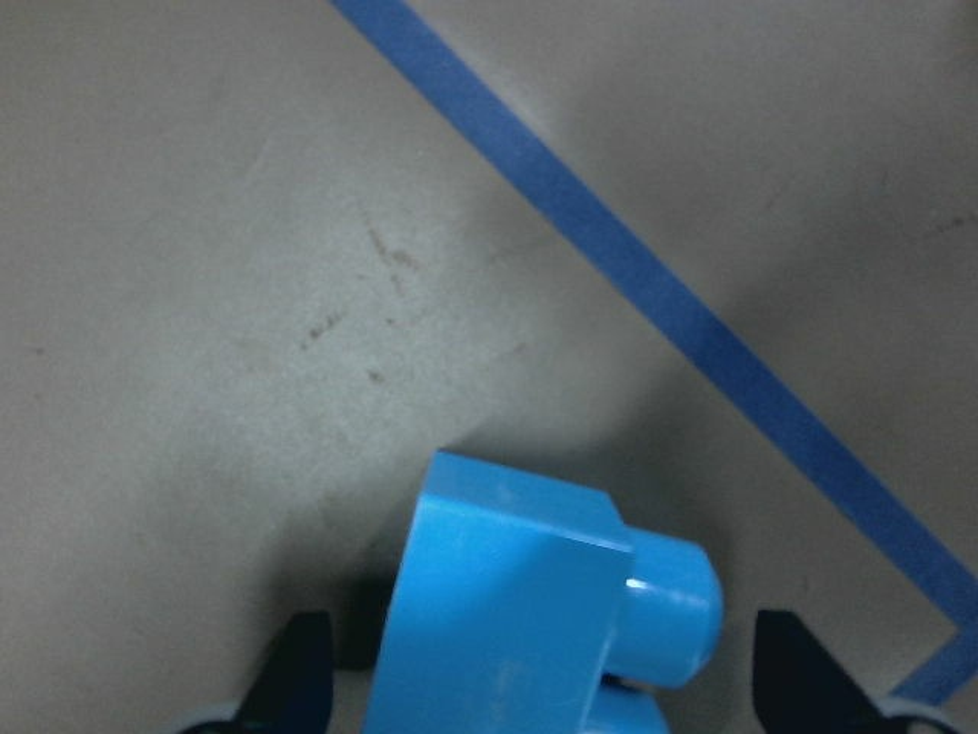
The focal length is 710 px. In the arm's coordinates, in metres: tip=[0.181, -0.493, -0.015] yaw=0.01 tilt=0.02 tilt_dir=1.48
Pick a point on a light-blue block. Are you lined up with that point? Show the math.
Light-blue block: at (531, 595)
Spot straight below the gripper: (548, 624)
Gap right in the image ≈ -0.005 m
Gap up in the image ≈ 0.023 m
Image right, in the arm's axes = (cos(yaw), sin(yaw)) = (cos(0.01), sin(0.01)) = (1.000, 0.010)
Image up, in the arm's axes = (-sin(yaw), cos(yaw)) = (-0.010, 1.000)
Move = gap right × image right + gap up × image up = -0.005 × (1.000, 0.010) + 0.023 × (-0.010, 1.000) = (-0.005, 0.023) m
Target = tip + move = (0.181, -0.493) + (-0.005, 0.023) = (0.176, -0.470) m
Length of the move = √((-0.005)² + 0.023²) = 0.024 m
Lined up (within 0.02 m)? 0.024 ≥ 0.02, so no
